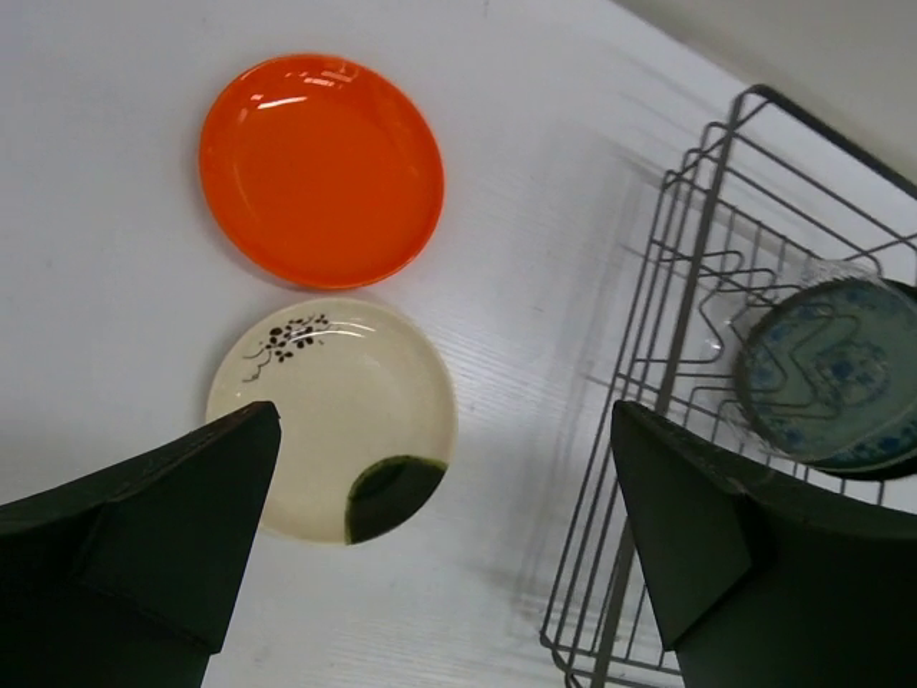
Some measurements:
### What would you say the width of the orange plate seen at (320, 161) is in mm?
About 149 millimetres

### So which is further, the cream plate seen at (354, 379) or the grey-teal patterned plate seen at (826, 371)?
The grey-teal patterned plate

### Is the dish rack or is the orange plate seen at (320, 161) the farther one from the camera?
The dish rack

